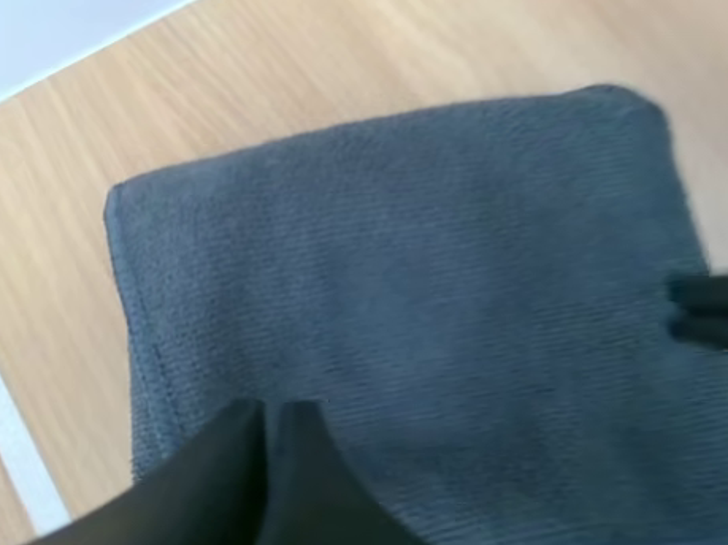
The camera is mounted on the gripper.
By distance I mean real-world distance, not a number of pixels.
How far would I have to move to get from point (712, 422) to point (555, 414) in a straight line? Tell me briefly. 4.2 cm or so.
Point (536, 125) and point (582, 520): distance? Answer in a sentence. That's roughly 12.0 cm.
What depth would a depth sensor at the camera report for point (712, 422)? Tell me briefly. Estimated at 17.2 cm.
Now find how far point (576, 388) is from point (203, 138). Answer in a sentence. They're about 16.5 cm apart.
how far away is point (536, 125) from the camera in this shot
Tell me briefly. Approximately 20.3 cm.
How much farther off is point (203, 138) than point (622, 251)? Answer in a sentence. The gap is 5.0 cm.
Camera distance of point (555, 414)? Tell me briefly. About 17.9 cm.
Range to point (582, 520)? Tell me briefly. Somewhere near 16.7 cm.
